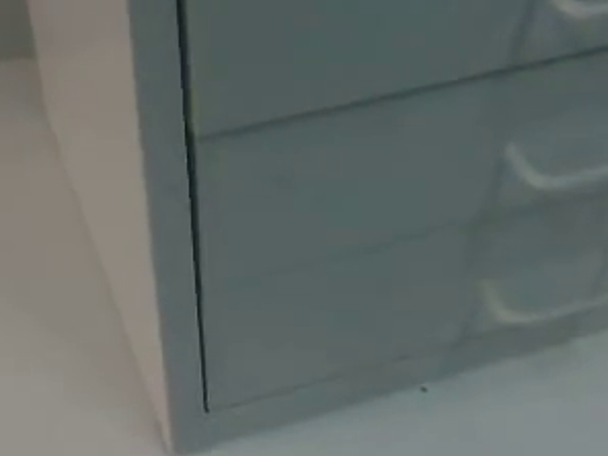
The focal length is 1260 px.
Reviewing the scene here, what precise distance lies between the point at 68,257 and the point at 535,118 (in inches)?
10.37

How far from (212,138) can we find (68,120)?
21.0cm

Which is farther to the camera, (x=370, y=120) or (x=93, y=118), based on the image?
(x=93, y=118)

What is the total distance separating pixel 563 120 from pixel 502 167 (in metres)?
0.029

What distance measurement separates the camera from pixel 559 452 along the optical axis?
54.6 centimetres

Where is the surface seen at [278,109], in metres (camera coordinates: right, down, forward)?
(-0.009, -0.040, 0.424)

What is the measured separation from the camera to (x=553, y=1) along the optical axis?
43.4 centimetres

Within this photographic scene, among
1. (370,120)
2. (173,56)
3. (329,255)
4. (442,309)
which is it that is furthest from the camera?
(442,309)

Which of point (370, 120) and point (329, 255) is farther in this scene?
point (329, 255)

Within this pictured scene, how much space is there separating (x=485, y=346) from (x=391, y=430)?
0.059 meters

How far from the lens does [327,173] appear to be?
17.96 inches

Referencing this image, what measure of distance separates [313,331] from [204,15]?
175 mm

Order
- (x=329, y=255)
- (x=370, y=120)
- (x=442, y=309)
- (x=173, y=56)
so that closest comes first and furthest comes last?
(x=173, y=56)
(x=370, y=120)
(x=329, y=255)
(x=442, y=309)

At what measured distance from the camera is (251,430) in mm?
549

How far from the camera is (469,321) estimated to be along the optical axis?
0.554 metres

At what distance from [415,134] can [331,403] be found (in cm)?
15.3

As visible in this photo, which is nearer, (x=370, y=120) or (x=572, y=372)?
(x=370, y=120)

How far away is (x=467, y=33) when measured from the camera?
0.434 metres

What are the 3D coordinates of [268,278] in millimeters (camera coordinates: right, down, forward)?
(-14, 19, 484)

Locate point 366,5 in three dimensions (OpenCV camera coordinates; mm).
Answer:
(20, -72, 407)

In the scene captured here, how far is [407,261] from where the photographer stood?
20.04 inches

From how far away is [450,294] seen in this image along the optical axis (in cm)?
53.5

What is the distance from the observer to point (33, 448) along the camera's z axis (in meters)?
0.543
